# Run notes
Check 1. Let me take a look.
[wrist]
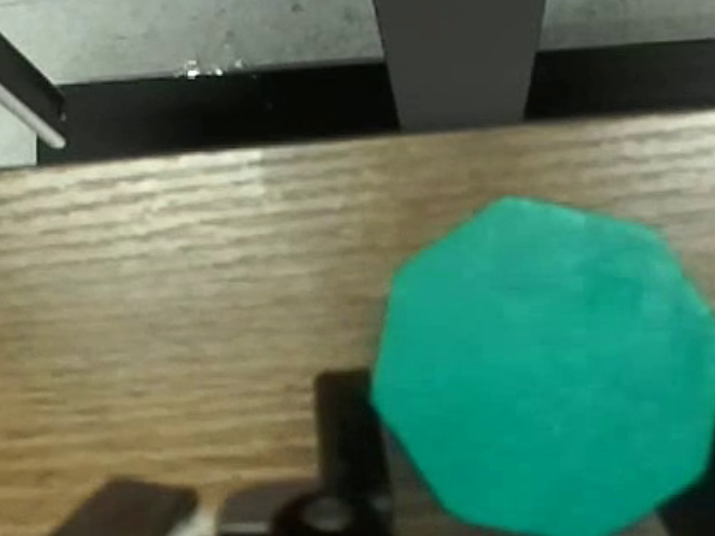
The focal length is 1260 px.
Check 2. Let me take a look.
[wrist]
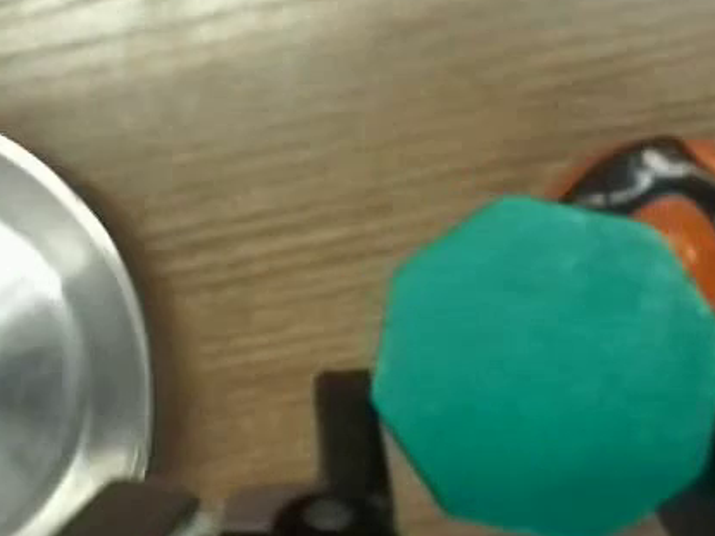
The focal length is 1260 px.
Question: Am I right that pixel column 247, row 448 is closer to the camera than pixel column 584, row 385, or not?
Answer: No.

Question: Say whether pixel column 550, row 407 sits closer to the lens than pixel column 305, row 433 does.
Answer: Yes.

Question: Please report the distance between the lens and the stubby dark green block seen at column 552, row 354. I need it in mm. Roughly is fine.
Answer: ~147mm.

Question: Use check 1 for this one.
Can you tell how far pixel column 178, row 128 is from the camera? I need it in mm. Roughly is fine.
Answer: ~903mm.

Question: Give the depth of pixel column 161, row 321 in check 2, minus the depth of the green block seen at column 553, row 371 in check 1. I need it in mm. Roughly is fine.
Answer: 169mm.

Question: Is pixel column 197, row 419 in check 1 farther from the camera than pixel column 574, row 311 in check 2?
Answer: Yes.

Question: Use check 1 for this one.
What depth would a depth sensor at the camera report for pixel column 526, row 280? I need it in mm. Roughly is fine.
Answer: ~149mm.

